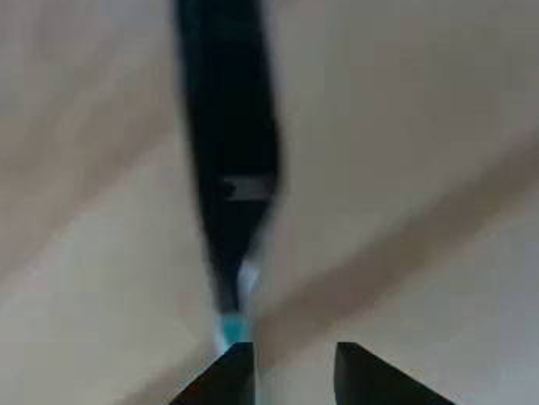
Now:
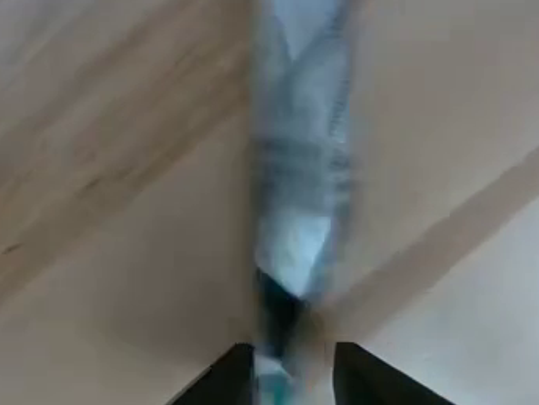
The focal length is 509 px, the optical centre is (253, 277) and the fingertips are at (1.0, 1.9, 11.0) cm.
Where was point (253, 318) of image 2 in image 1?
[211, 297]
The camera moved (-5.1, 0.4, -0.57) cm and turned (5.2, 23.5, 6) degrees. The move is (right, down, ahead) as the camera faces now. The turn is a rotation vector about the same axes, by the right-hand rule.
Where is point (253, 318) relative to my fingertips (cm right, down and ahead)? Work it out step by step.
Match in image 1: (211, 297)
Lens distortion: small
With the camera's turn undone = (211, 297) rotated by (-5.2, -23.5, -6) degrees = (-16, 367)
Disparity in x = -16 − 253 = -269 px
Pixels from centre = -16 − 253 = -269 px
Depth = (focal length × move right − pixels from centre × move ahead) ÷ disparity = (509 × (-5.1) − (-269) × (-0.57)) ÷ (-269) = (-2595.9 − 153.33) ÷ (-269) = -2749.23 ÷ (-269) = 10.2 cm
Right of the camera = (x − centre x) × depth ÷ focal length = (253 − 253) × 10.2 ÷ 509 = 0.0 cm
Down from the camera = (y − centre y) × depth ÷ focal length = (318 − 277) × 10.2 ÷ 509 = 0.8 cm
Offset = (right, down, depth) − fingertips = (0.0, 0.8, 10.2) − (1.0, 1.9, 11.0) = (-1.0, -1.1, -0.8) cm
Would the fingertips close on that exact spot? maybe
